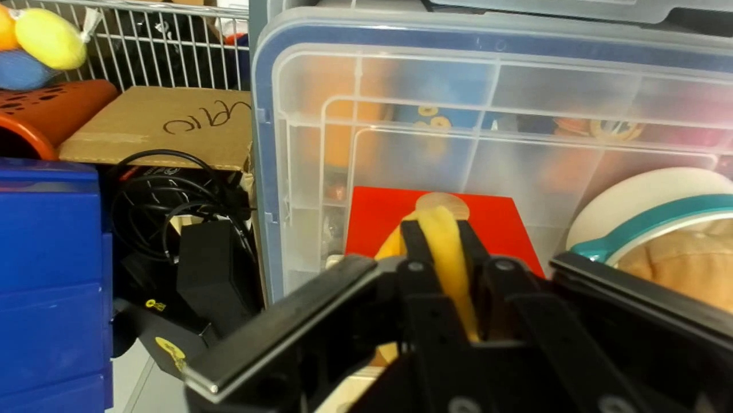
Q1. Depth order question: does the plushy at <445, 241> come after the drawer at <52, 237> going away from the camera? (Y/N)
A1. N

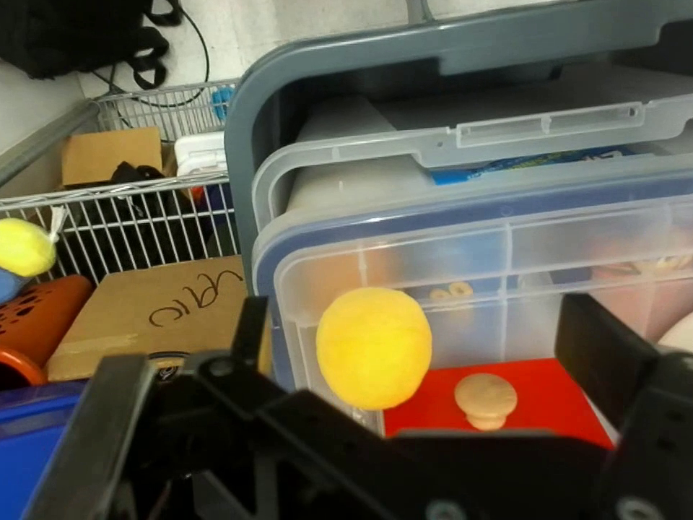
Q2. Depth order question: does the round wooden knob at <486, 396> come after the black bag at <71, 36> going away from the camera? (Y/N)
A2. N

